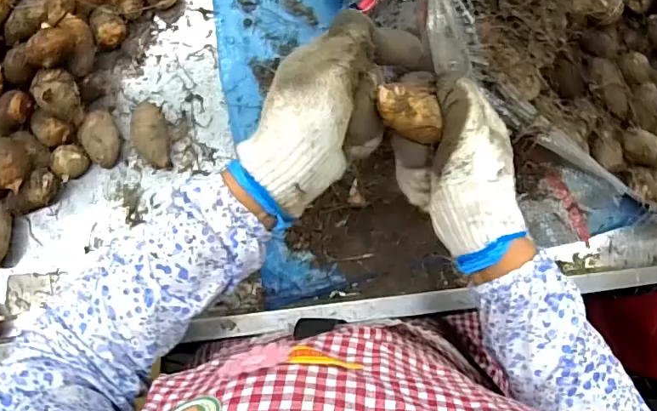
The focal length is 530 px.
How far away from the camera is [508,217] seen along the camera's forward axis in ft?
1.085

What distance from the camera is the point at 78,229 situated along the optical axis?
47.8cm

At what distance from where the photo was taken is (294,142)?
322mm

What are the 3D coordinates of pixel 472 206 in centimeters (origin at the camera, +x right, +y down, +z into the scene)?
(9.1, -0.1, 32.6)

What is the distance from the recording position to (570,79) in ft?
1.604

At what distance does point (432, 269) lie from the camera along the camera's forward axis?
475 mm

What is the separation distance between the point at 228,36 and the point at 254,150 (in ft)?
0.763

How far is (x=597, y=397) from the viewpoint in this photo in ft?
0.993

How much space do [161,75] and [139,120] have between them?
6.6 cm

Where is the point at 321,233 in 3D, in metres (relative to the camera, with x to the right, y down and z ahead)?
(-0.007, 0.026, 0.484)

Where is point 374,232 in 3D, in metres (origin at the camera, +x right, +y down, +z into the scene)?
(0.042, 0.024, 0.477)

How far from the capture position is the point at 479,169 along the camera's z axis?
32.1 cm

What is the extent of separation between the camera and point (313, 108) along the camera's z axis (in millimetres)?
321

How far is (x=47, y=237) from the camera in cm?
47.6
